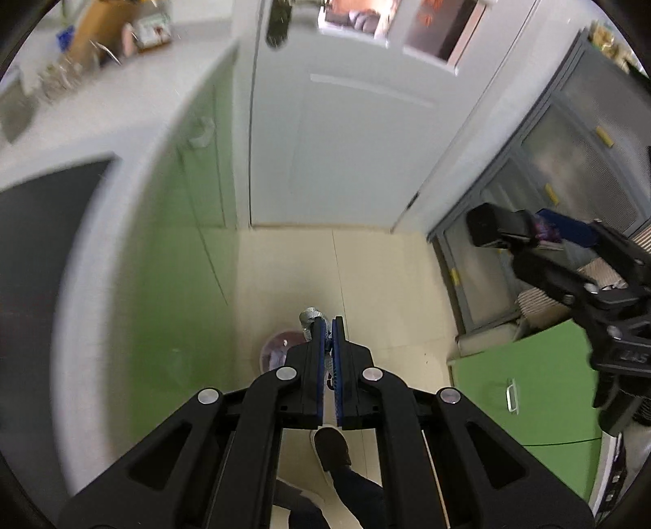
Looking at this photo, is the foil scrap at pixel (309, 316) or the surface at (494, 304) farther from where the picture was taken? Between the foil scrap at pixel (309, 316) and the surface at (494, 304), the one lying at greater depth is the surface at (494, 304).
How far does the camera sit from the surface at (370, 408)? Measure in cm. From the lens, the surface at (370, 408) is about 6.6 cm away.
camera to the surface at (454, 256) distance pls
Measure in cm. Relative to the camera, the surface at (454, 256) sits at a depth of 115.5 cm.
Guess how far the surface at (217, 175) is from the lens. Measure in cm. The surface at (217, 175) appears at a camera distance of 48.9 cm.
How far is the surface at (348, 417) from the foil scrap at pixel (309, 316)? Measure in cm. Measured point to point, the surface at (348, 417) and the foil scrap at pixel (309, 316) are 7.1 cm apart.
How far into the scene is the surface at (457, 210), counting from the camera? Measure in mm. The distance from the camera to the surface at (457, 210) is 1093 mm.
